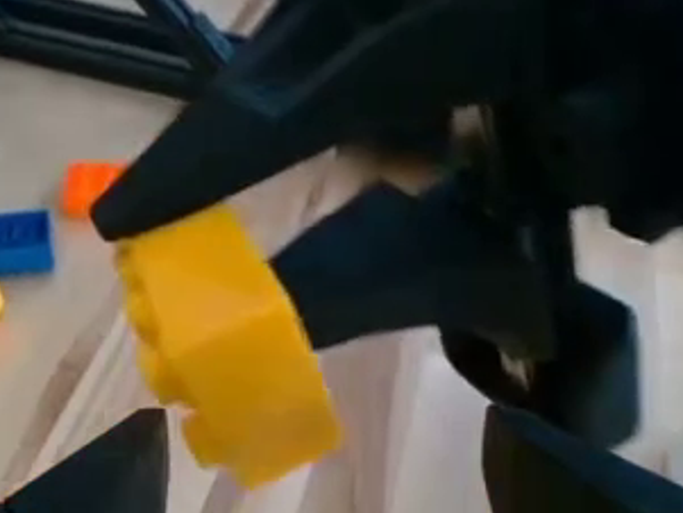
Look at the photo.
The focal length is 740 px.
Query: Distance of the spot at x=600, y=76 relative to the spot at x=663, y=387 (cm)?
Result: 33.8 cm
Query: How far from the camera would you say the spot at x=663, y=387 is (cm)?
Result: 44.0 cm
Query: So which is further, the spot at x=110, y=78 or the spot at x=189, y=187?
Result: the spot at x=110, y=78
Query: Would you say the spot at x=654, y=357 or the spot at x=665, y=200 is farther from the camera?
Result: the spot at x=654, y=357
